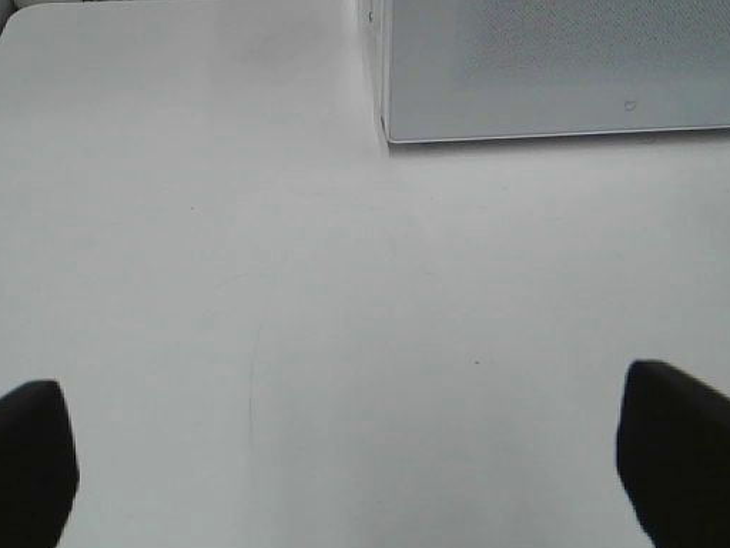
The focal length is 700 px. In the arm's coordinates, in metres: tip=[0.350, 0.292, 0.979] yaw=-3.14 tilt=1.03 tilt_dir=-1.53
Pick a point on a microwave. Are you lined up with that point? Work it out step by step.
Microwave: pixel (488, 50)
Spot straight below the gripper: below the image
Gap right in the image ≈ 0.088 m
Gap up in the image ≈ 0.360 m
Image right, in the arm's axes = (cos(yaw), sin(yaw)) = (cos(-3.14), sin(-3.14)) = (-1.000, -0.002)
Image up, in the arm's axes = (-sin(yaw), cos(yaw)) = (0.002, -1.000)
Move = gap right × image right + gap up × image up = 0.088 × (-1.000, -0.002) + 0.360 × (0.002, -1.000) = (-0.087, -0.360) m
Target = tip + move = (0.350, 0.292) + (-0.087, -0.360) = (0.263, -0.068) m
Length of the move = √((-0.087)² + (-0.360)²) = 0.370 m
Lined up (within 0.02 m)? 0.370 ≥ 0.02, so no
